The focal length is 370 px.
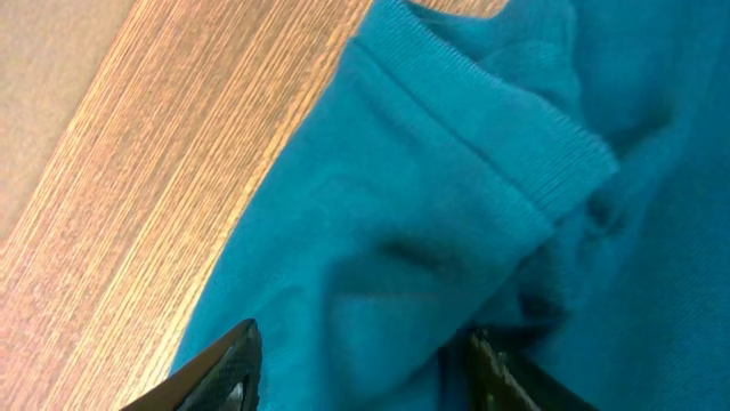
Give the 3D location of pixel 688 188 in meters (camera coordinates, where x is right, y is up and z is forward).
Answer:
(0.078, 0.004, 0.089)

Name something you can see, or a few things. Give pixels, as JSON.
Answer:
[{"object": "collar", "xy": [501, 136]}]

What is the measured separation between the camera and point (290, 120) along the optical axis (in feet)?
0.495

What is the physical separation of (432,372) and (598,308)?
4.4 centimetres

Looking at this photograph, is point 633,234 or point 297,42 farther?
point 297,42

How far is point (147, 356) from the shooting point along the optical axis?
15.7 centimetres

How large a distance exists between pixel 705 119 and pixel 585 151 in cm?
4.5

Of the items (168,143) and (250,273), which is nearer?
(250,273)

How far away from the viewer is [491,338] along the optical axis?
3.19 inches

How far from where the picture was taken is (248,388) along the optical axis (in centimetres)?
8.5

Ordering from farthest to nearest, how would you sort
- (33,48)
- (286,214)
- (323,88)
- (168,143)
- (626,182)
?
1. (33,48)
2. (168,143)
3. (323,88)
4. (286,214)
5. (626,182)

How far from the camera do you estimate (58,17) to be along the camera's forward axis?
0.230 metres

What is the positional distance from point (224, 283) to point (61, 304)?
12.0 centimetres

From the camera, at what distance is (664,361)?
3.38 inches

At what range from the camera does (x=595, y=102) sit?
3.94 inches

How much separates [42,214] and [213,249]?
0.423 feet

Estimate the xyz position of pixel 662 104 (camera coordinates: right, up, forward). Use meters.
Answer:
(0.076, 0.026, 0.094)

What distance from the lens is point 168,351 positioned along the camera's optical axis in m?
0.153
